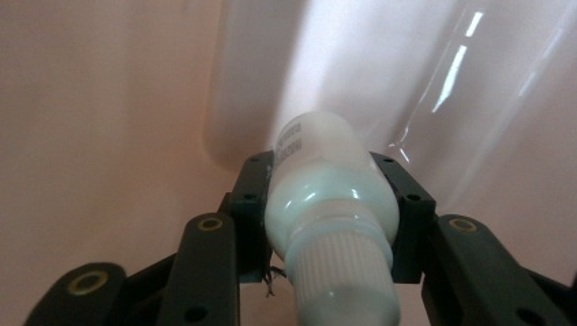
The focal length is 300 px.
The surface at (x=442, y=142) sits 15 centimeters from the camera.
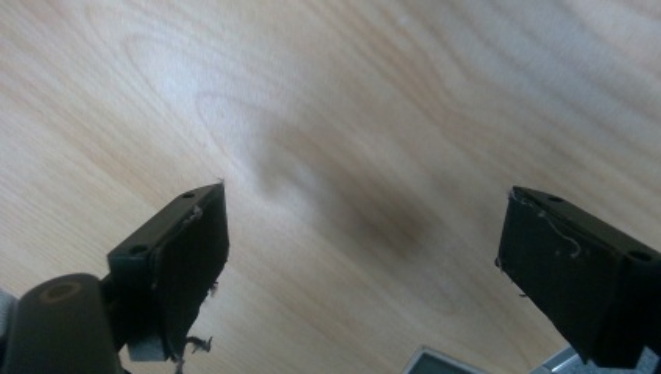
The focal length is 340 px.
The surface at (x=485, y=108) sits 11 centimeters from the camera.
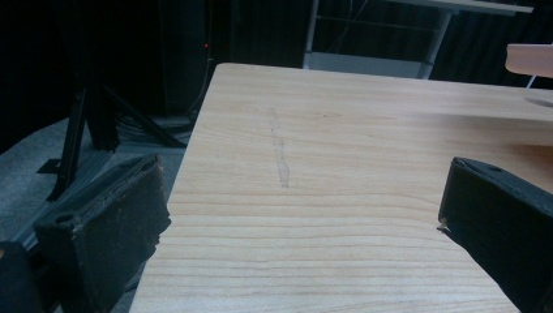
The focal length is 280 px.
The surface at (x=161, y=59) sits 144 centimeters from the camera.
